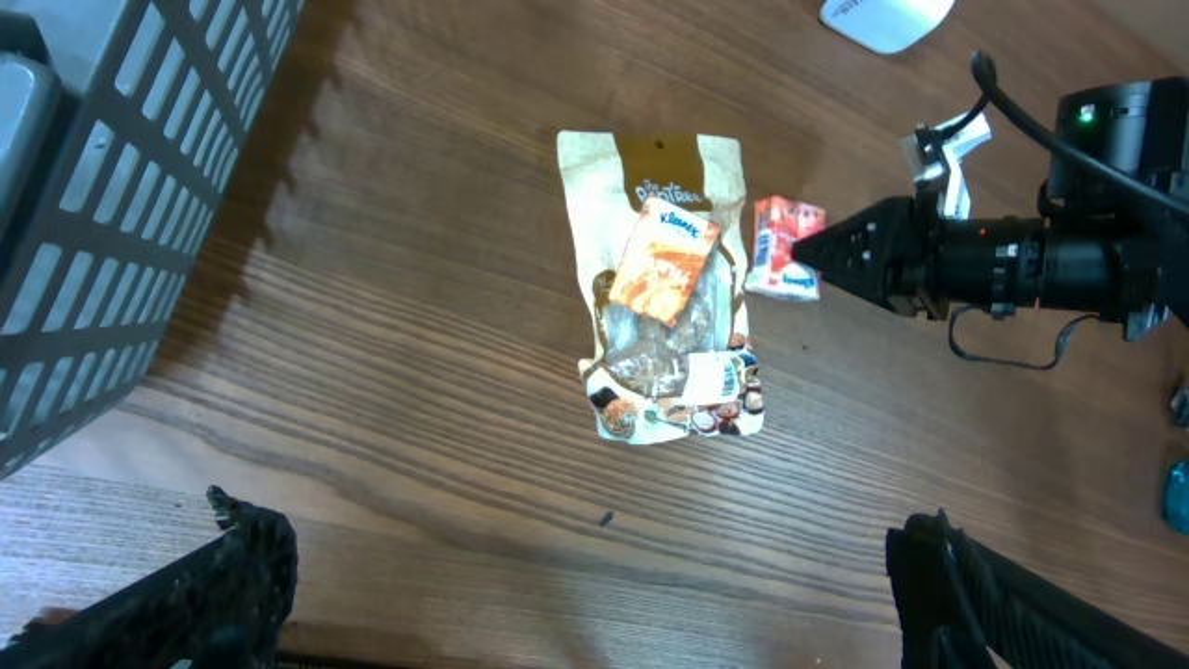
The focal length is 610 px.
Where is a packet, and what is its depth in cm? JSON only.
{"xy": [671, 372], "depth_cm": 43.1}
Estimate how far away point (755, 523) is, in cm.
48.6
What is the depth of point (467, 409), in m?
0.409
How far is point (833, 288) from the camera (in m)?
0.510
